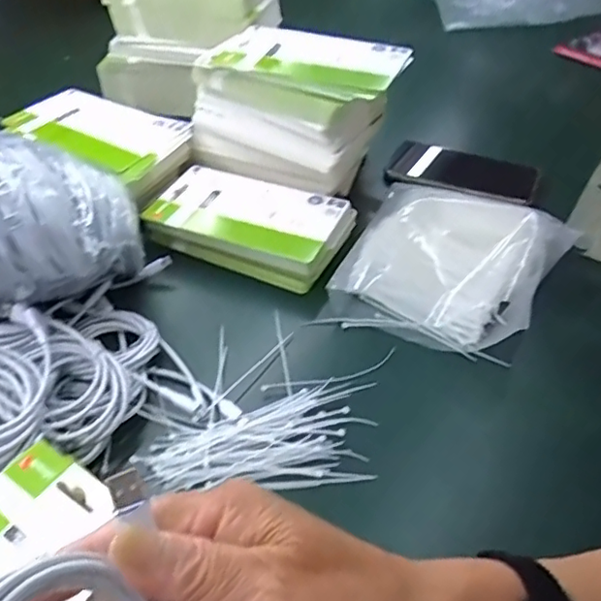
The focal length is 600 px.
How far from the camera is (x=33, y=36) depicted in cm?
90.1

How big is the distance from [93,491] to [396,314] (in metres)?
0.28

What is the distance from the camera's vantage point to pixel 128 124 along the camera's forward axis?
640 millimetres

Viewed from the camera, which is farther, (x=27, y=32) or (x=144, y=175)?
(x=27, y=32)

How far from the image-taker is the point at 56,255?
41.9 cm

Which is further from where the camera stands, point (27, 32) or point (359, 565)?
point (27, 32)

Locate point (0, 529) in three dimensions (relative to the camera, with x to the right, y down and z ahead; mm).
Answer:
(-171, 131, 340)

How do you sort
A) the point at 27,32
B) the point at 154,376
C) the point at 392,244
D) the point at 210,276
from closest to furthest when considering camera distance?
the point at 154,376 → the point at 392,244 → the point at 210,276 → the point at 27,32

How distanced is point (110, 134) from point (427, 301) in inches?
14.93

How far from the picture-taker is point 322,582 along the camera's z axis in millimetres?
223

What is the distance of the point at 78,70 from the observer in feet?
2.94

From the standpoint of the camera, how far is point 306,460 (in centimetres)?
41.8

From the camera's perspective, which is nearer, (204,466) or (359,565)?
(359,565)

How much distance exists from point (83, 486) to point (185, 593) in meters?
0.17

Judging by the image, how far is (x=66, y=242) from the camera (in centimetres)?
41.6

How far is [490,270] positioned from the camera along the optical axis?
0.51 metres

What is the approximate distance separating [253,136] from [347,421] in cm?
31.9

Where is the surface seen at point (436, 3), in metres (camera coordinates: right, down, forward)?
(0.234, -0.510, 1.025)

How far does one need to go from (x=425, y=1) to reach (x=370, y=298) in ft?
2.31

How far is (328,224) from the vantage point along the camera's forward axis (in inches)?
22.05

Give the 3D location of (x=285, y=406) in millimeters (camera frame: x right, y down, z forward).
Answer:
(-11, 80, 451)

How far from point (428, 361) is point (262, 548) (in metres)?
0.29

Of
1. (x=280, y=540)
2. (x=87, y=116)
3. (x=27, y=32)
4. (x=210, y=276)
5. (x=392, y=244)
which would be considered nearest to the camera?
(x=280, y=540)
